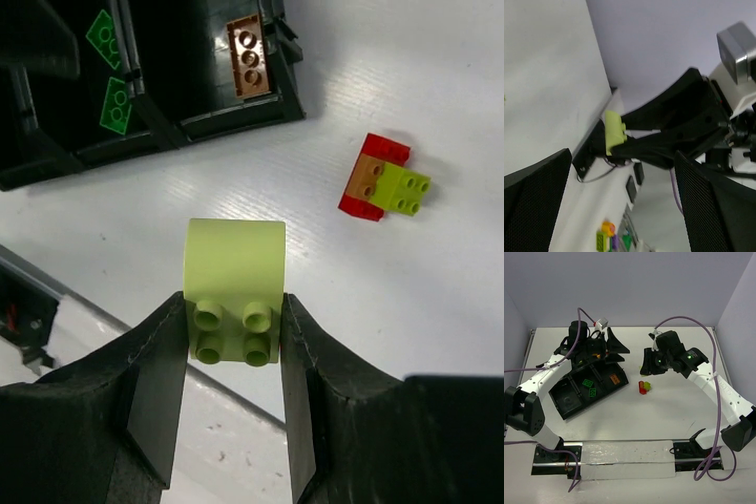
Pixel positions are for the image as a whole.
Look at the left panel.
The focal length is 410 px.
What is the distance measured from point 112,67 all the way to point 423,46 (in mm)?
275

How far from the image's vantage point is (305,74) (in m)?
0.347

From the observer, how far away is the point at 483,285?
327 mm

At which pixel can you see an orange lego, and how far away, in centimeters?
(251,55), 35.1 centimeters

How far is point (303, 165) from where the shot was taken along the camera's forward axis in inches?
14.29

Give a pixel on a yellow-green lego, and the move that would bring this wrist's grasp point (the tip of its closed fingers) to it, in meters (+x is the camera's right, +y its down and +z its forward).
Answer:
(235,289), offset (0.001, -0.006, -0.020)

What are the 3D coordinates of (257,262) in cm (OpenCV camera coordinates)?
(0.2, 0.3, 12.8)

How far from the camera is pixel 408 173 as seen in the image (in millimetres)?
290

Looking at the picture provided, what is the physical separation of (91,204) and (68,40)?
345 mm

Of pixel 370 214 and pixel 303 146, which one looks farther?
pixel 303 146

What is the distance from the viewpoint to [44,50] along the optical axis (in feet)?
0.457

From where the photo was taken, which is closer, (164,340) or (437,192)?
(164,340)

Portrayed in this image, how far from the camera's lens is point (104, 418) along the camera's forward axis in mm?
63

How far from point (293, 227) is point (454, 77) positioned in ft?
0.565

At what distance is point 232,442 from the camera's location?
1.469ft

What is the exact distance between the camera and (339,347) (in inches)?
3.64

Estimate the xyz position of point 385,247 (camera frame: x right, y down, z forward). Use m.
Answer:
(0.114, -0.004, 0.350)

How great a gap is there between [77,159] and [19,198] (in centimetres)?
15.5

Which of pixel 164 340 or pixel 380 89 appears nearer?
pixel 164 340
